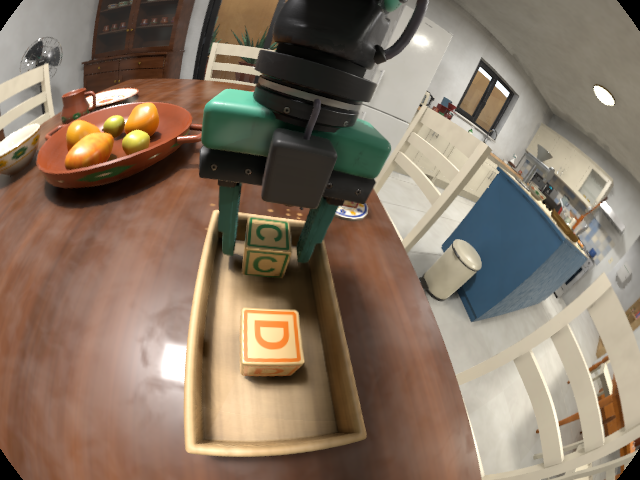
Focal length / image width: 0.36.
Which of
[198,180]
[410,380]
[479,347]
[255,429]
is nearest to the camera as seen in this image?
[255,429]

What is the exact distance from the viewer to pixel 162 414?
0.102m

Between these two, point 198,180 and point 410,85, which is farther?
point 410,85

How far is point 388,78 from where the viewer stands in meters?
1.764

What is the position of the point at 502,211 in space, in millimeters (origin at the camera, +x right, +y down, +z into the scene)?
(1199, -187, 1173)

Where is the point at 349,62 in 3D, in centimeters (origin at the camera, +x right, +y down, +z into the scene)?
(1.4, -8.5, 8.7)

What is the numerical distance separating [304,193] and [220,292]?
0.125 m

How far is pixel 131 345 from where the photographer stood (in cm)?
12.5

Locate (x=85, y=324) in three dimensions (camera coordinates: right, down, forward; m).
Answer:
(-0.200, 0.072, 0.113)

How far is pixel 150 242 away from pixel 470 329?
5.728ft

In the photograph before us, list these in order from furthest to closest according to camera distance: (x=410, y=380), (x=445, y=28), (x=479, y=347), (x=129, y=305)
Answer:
1. (x=445, y=28)
2. (x=479, y=347)
3. (x=410, y=380)
4. (x=129, y=305)

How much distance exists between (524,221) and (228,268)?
5.122 ft

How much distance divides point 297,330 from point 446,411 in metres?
0.184

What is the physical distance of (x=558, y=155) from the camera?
7.808 feet

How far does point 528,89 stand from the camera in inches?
86.53

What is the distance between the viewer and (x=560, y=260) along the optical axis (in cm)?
94.3

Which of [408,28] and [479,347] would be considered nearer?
[408,28]

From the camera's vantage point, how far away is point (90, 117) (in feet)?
0.830

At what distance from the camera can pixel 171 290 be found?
173 millimetres

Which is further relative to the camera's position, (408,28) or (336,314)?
(336,314)

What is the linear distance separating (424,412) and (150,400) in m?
0.233

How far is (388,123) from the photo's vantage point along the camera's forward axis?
2.128 m

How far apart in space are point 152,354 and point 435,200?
845 millimetres
